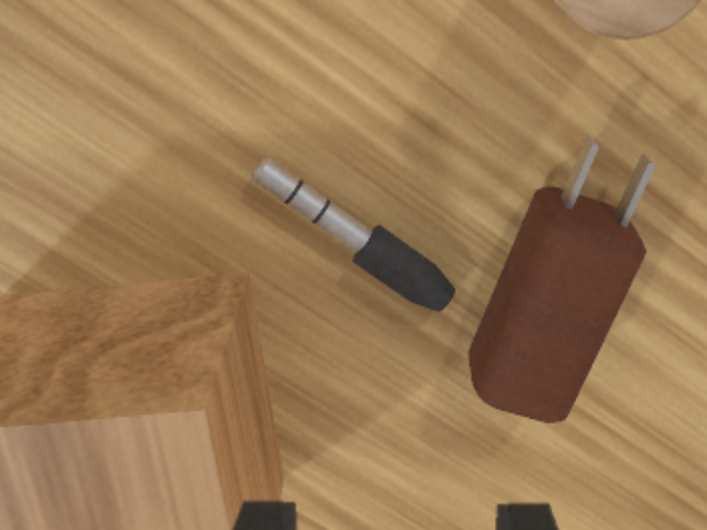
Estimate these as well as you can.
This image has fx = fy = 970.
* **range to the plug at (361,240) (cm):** 21.7
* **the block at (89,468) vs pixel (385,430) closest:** block at (89,468)
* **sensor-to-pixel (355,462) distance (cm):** 25.2
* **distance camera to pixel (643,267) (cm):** 22.6
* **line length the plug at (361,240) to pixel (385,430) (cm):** 5.7
